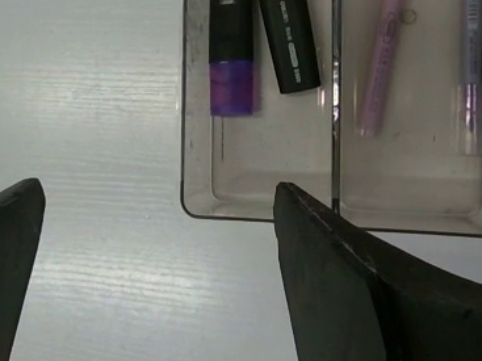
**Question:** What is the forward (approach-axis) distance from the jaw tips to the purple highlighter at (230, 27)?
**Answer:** I'd say 16.6 cm.

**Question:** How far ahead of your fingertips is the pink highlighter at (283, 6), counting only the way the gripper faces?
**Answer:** Estimated 16.7 cm.

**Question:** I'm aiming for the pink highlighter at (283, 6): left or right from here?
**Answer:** Confirmed: right.

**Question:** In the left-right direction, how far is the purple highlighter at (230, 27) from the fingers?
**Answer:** 3.8 cm to the right, approximately.

